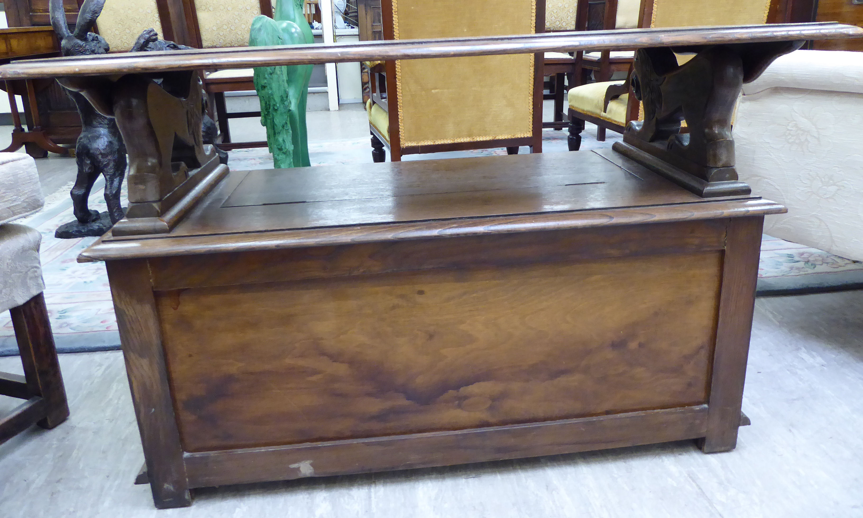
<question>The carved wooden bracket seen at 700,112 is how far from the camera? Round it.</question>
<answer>145 cm.</answer>
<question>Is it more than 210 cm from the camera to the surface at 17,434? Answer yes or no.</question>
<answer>No.</answer>
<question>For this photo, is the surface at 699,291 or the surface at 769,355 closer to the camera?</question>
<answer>The surface at 699,291.</answer>
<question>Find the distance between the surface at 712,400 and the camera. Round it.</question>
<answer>151 cm.</answer>
